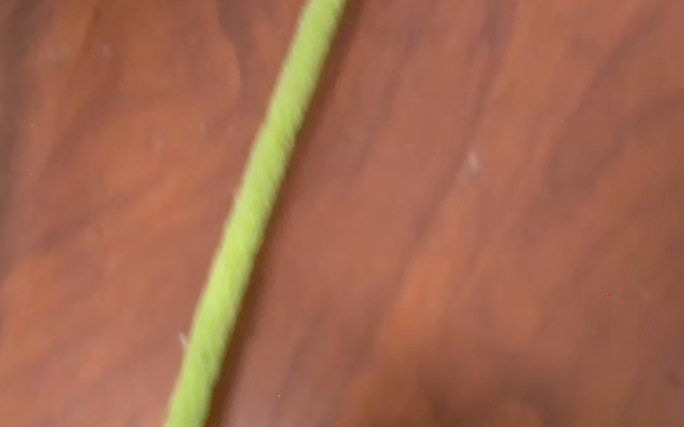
Depth of the point at (482, 366) from the viewer in metres? 0.102m.
Where along the depth axis is the point at (245, 231), counting from the camera in metres? 0.109m.
Tell me the distance between the camera and the point at (485, 28). I need it in metres. 0.113m.
Calculate the distance from the point at (485, 28) to the point at (570, 303). I need it in metres. 0.053m.
What's the depth to the point at (330, 90) in metres? 0.115m.
How far is the point at (283, 404) from where the picture was taken in metres? 0.106m.
